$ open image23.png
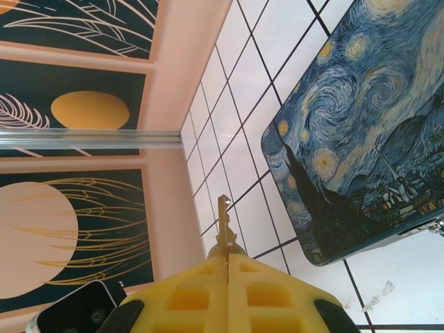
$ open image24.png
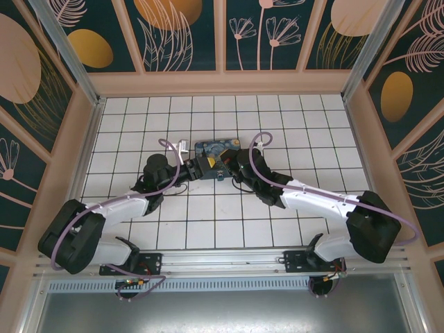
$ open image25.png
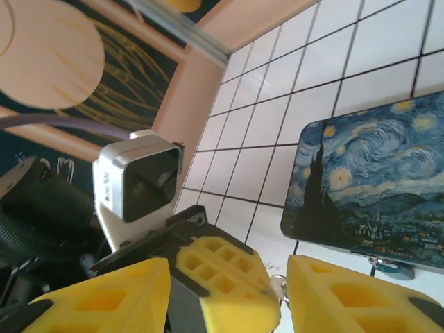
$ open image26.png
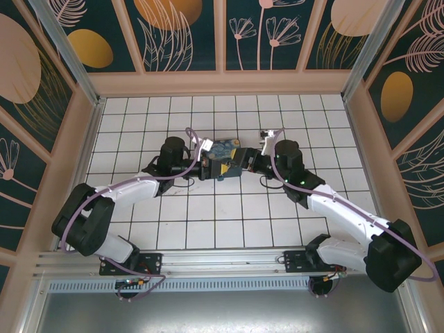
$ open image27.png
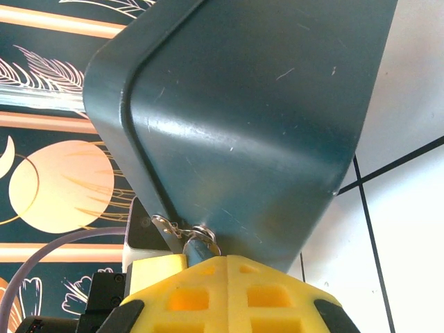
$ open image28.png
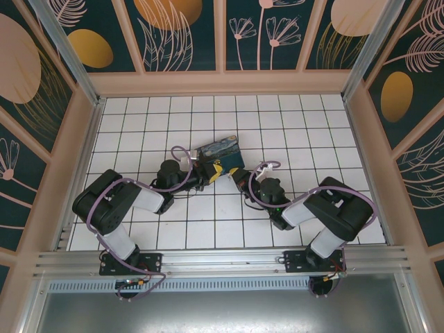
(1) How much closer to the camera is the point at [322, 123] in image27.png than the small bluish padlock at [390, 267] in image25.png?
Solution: 16.0 cm
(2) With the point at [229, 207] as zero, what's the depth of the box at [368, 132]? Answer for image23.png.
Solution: -34.6 cm
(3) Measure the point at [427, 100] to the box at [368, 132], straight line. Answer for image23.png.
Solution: 3.5 cm
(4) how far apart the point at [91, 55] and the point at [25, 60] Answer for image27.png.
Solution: 16.6 cm
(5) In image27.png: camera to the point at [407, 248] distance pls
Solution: 15.2 cm
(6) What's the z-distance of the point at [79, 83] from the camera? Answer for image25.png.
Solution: 65.3 cm
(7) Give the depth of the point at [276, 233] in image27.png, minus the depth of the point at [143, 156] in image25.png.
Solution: -5.2 cm
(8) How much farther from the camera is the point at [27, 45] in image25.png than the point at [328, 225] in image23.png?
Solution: 40.1 cm
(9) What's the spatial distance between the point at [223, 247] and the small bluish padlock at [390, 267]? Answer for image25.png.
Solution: 15.7 cm
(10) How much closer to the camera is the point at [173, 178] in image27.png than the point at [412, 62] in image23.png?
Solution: 5.5 cm
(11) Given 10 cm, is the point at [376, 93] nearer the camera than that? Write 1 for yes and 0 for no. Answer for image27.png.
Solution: 0
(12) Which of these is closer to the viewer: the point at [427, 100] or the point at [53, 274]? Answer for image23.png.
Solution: The point at [427, 100]
